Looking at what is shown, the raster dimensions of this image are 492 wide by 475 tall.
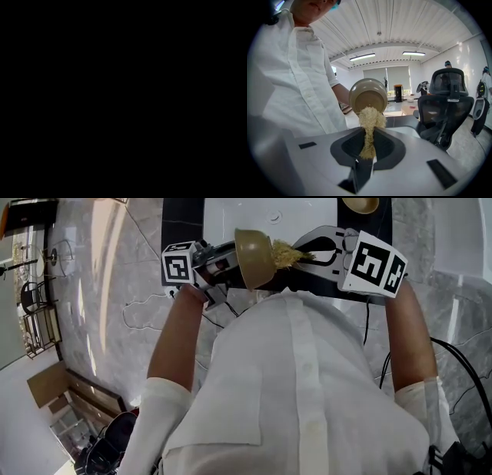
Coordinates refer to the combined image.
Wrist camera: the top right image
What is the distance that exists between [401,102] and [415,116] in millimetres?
3111

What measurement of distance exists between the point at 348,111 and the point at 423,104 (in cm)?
319.6

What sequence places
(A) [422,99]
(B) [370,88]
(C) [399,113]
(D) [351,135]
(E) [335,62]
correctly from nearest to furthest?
(D) [351,135], (B) [370,88], (A) [422,99], (C) [399,113], (E) [335,62]

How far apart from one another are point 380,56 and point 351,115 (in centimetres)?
345.0

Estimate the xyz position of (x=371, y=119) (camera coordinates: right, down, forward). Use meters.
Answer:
(0.002, 0.040, 0.104)

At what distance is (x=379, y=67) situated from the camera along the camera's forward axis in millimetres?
3668

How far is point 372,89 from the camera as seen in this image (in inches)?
4.44

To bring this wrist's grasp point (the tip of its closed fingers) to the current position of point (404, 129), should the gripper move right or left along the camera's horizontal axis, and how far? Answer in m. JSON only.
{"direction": "right", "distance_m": 0.284}

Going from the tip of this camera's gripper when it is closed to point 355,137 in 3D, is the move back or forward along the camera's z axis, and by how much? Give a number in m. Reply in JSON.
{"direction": "back", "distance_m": 0.035}

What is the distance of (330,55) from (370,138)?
3.343 meters

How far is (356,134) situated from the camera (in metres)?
0.074

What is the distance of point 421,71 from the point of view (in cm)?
306.2

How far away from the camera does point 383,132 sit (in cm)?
8.0

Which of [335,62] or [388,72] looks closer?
[335,62]

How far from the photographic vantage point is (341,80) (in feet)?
13.457

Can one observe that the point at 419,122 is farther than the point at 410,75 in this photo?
No

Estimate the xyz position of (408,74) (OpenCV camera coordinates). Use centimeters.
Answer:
(264.7, -165.6, 339.4)

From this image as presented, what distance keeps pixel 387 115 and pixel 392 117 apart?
1722 mm

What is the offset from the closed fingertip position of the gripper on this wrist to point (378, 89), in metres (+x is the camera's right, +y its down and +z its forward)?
(0.024, -0.072, 0.010)

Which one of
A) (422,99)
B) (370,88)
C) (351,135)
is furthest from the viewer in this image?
(422,99)

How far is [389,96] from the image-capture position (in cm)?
384.1

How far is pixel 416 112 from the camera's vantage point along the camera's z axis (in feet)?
2.335

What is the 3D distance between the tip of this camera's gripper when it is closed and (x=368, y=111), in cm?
2.8

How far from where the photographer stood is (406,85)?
3569 millimetres

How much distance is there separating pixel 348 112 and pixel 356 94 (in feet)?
10.306

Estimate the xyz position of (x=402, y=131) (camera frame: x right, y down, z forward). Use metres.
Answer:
(0.254, 0.264, 0.384)

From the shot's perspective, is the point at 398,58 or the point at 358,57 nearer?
the point at 358,57
